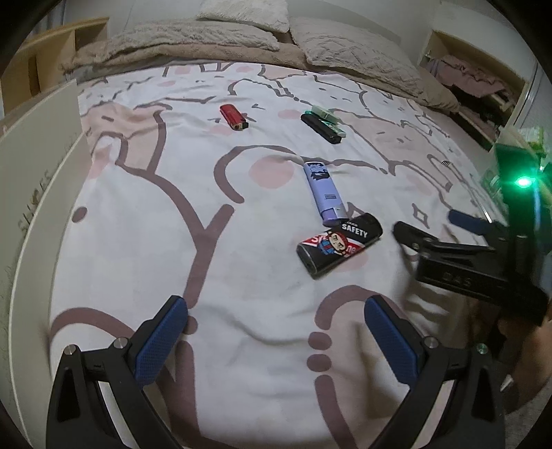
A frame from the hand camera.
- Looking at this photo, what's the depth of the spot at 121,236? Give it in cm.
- 13.4 cm.
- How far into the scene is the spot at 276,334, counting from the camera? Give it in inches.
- 4.6 in.
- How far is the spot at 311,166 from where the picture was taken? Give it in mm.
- 204 mm.
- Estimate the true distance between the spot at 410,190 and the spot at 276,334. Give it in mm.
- 244 mm.
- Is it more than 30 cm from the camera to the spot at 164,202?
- No.
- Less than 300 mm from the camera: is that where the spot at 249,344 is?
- Yes.
